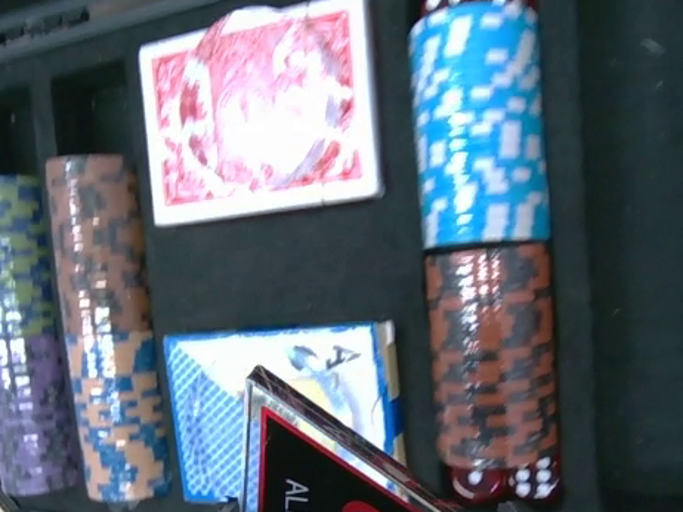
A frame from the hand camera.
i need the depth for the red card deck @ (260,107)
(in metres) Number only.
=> 0.215
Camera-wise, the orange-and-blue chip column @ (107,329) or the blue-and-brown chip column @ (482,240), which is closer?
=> blue-and-brown chip column
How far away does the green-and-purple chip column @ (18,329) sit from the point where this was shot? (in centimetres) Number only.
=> 26.7
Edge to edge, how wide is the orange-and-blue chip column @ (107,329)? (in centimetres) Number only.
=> 3.5
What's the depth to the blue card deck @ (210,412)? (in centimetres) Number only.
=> 23.6
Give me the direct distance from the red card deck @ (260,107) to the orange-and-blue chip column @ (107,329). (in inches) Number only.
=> 4.1
